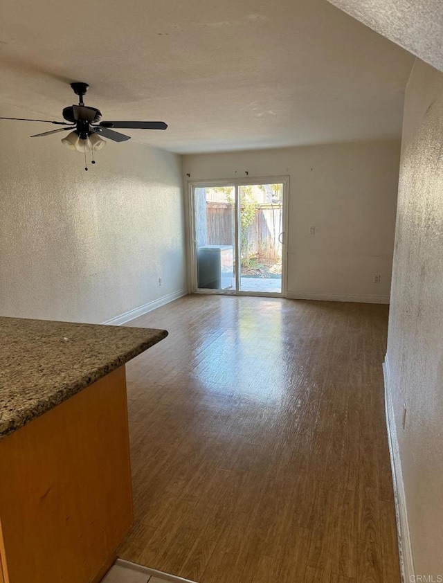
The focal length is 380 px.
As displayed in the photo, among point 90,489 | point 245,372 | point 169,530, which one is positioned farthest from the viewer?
point 245,372

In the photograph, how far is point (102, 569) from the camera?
146cm

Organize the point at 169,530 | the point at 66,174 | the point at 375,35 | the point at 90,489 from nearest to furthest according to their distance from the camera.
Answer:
1. the point at 90,489
2. the point at 169,530
3. the point at 375,35
4. the point at 66,174

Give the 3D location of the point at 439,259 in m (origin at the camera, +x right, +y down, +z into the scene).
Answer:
(0.72, -0.10, 1.25)

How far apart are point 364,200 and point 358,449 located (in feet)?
14.3

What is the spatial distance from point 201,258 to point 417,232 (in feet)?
17.2

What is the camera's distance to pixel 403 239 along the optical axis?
2.45 m

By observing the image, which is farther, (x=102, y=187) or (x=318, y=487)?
(x=102, y=187)

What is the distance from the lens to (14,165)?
3400 mm

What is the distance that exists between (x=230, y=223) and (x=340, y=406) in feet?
14.3

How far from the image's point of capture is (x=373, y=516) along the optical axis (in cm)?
174

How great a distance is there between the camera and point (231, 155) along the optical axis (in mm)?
6246

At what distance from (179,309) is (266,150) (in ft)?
9.47

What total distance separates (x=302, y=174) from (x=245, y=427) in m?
4.55

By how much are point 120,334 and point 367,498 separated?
1434 mm

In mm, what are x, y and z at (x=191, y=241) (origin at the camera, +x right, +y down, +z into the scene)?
(-539, -886, 6762)

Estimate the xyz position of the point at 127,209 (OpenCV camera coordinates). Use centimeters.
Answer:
(-126, -109, 502)

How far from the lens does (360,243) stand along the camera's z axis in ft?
19.1

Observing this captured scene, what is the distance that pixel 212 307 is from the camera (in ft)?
19.2

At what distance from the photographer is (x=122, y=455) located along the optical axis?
60.8 inches

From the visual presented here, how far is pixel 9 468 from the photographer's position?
1.02 meters

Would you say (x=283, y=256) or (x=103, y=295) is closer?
(x=103, y=295)

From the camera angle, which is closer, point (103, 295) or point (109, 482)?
point (109, 482)
